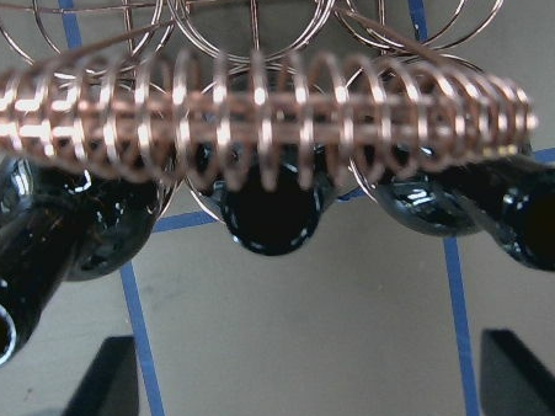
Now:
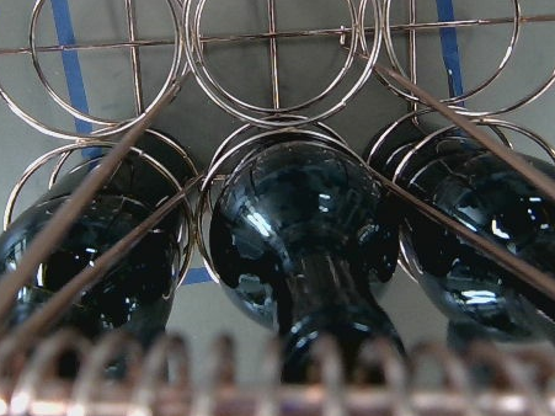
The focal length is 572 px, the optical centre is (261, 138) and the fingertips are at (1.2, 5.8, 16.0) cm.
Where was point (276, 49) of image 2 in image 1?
[256, 7]
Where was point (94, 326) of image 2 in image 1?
[90, 219]
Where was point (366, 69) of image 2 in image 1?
[325, 11]
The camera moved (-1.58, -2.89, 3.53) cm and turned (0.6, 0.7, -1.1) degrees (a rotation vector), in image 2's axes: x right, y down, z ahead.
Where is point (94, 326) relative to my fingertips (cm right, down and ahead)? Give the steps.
Same point in image 1: (90, 219)
Lens distortion: small
With the camera's turn undone = (90, 219) rotated by (-0.6, -0.7, 1.1) degrees = (81, 222)
Disparity in y = 222 - 326 = -104 px
Pixels from centre = 222 - 138 = 84 px
Depth = (focal length * move down - pixels from centre * move ahead) / disparity = (572 * (-2.89) - 84 * 3.53) / (-104) = (-1653.08 - 296.52) / (-104) = -1949.6 / (-104) = 18.7 cm
Right of the camera = (x - centre x) * depth / focal length = (94 - 261) * 18.7 / 572 = -5.5 cm
Down from the camera = (y - centre y) * depth / focal length = (326 - 138) * 18.7 / 572 = 6.1 cm
Offset = (right, down, depth) - fingertips = (-5.5, 6.1, 18.7) - (1.2, 5.8, 16.0) = (-6.7, 0.3, 2.7) cm
If I closed now, would that point be between the fingertips? no
